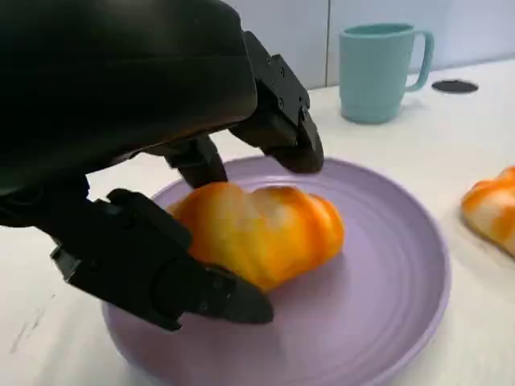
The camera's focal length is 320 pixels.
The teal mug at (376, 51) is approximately 10.2 centimetres in width.
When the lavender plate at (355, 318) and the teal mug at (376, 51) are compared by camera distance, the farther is the teal mug.
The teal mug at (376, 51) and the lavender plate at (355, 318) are 26.7 centimetres apart.
